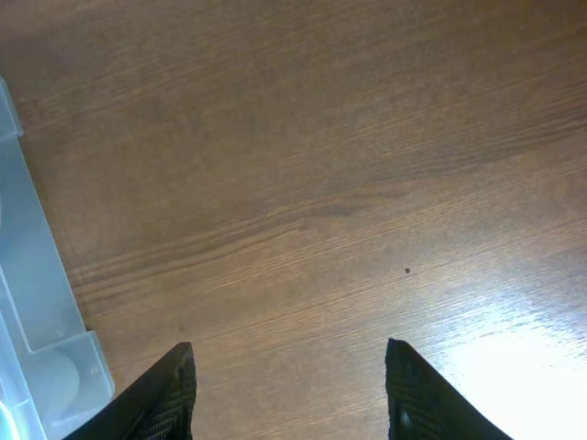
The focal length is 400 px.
point (27, 154) z distance from camera - 380 millimetres
viewer distance to point (65, 394) - 344 millimetres
point (351, 163)–point (40, 320) distance - 336 millimetres
depth at point (83, 210) - 379 millimetres
camera depth of point (502, 232) - 379 millimetres
point (351, 163) z-depth - 380 millimetres
distance from camera to point (465, 71) - 381 millimetres
est. distance point (502, 232) to point (465, 71) - 157 millimetres
